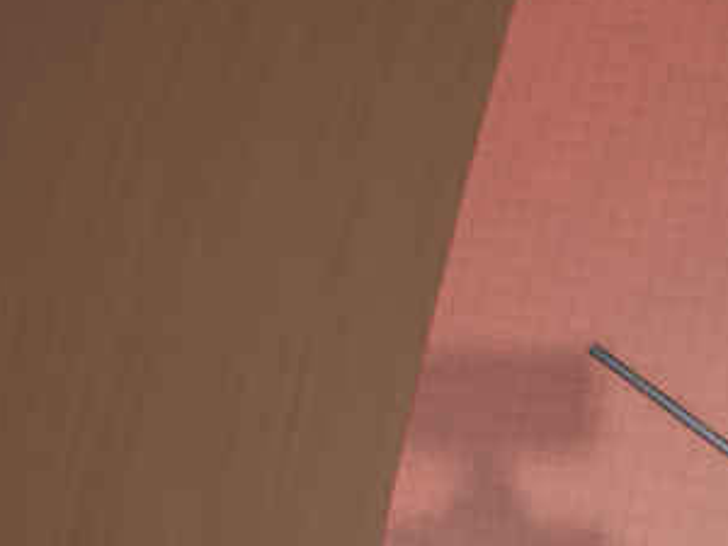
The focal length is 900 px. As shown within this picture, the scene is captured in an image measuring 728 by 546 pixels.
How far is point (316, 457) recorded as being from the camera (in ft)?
4.079

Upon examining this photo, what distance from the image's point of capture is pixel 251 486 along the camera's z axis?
1272mm

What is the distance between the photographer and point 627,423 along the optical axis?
1.184 feet

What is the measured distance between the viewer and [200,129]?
1.459m

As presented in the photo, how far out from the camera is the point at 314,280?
1.310m

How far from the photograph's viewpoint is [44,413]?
1450 mm
